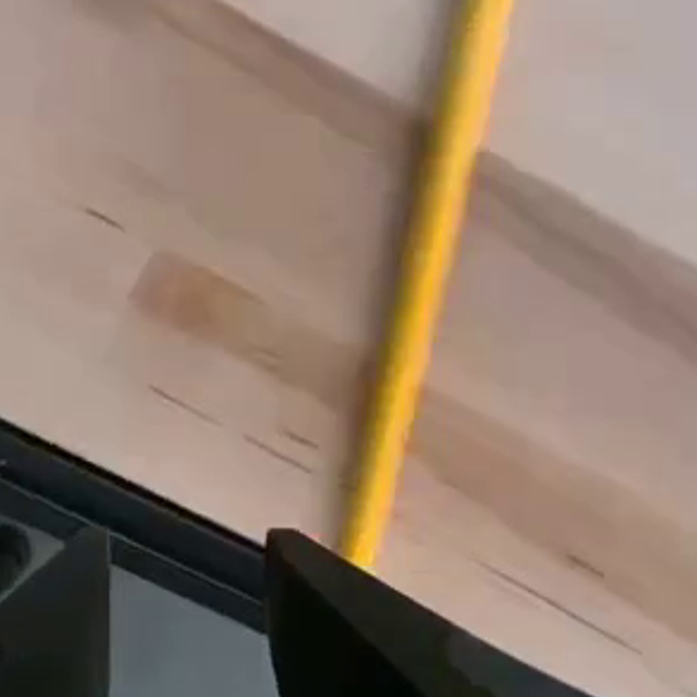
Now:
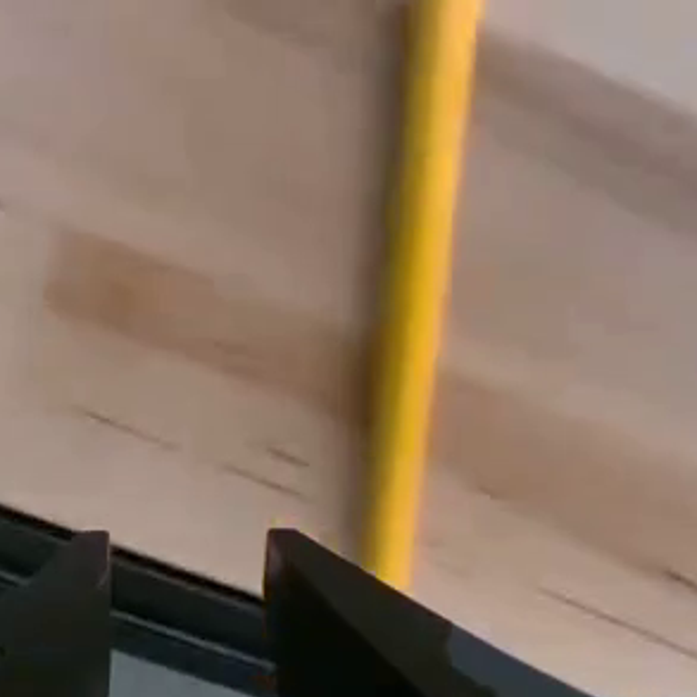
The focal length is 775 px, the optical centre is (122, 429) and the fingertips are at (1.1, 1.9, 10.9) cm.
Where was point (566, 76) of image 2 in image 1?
[539, 191]
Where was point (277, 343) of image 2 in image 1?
[304, 353]
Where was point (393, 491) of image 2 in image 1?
[376, 475]
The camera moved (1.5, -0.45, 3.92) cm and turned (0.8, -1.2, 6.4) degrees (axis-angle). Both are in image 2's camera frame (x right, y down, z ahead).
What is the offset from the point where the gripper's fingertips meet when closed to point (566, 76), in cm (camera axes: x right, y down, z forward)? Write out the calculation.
Match in image 1: (539, 191)
Lens distortion: small
Corrected for the turn = (539, 191) rotated by (-0.8, 1.2, -6.4) degrees = (529, 154)
Disparity in y = 154 - 76 = 78 px
Pixels from centre = 154 - 429 = -275 px
Depth = (focal length · move down - pixels from centre · move ahead) / disparity = (775 · (-0.45) - (-275) · 3.92) / 78 = (-348.75 - (-1078)) / 78 = 729.25 / 78 = 9.3 cm
Right of the camera = (x - centre x) · depth / focal length = (566 - 122) · 9.3 / 775 = 5.3 cm
Down from the camera = (y - centre y) · depth / focal length = (76 - 429) · 9.3 / 775 = -4.2 cm
Offset = (right, down, depth) - fingertips = (5.3, -4.2, 9.3) - (1.1, 1.9, 10.9) = (4.2, -6.1, -1.6) cm
Between the fingers? no
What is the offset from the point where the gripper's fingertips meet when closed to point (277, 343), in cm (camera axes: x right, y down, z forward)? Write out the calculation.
Match in image 1: (304, 353)
Lens distortion: small
Corrected for the turn = (304, 353) rotated by (-0.8, 1.2, -6.4) degrees = (312, 343)
Disparity in x = 312 - 277 = 35 px
Pixels from centre = 312 - 122 = 190 px
Depth = (focal length · move right - pixels from centre · move ahead) / disparity = (775 · 1.5 - 190 · 3.92) / 35 = (1162.5 - 744.8) / 35 = 417.7 / 35 = 11.9 cm
Right of the camera = (x - centre x) · depth / focal length = (277 - 122) · 11.9 / 775 = 2.4 cm
Down from the camera = (y - centre y) · depth / focal length = (343 - 429) · 11.9 / 775 = -1.3 cm
Offset = (right, down, depth) - fingertips = (2.4, -1.3, 11.9) - (1.1, 1.9, 10.9) = (1.3, -3.2, 1.0) cm
Between the fingers? no
